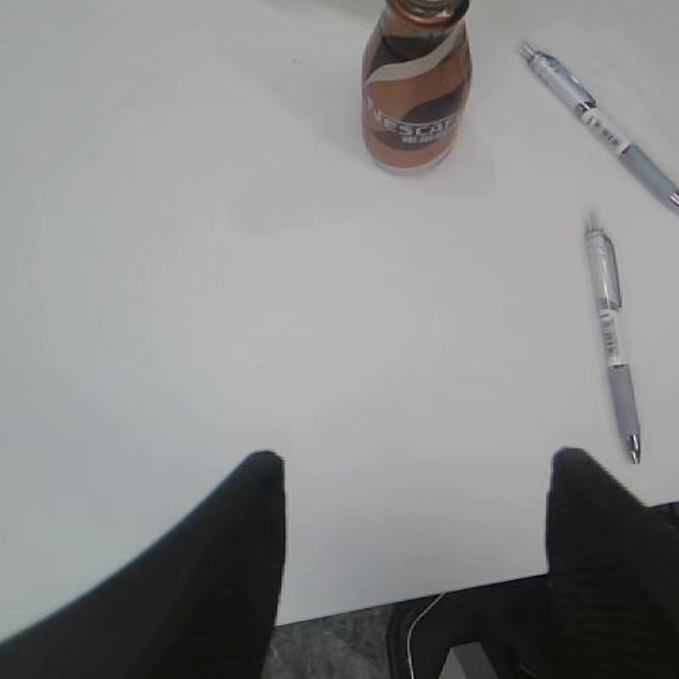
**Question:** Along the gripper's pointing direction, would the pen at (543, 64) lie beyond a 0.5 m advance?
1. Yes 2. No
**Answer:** 2

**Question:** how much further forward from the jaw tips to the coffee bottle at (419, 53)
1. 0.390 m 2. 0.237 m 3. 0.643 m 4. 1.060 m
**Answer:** 2

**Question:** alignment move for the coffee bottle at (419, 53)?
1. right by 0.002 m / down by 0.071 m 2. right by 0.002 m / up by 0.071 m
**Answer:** 2

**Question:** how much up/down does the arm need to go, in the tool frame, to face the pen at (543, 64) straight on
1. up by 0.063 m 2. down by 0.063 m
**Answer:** 1

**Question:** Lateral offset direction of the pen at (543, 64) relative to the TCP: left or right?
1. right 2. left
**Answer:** 1

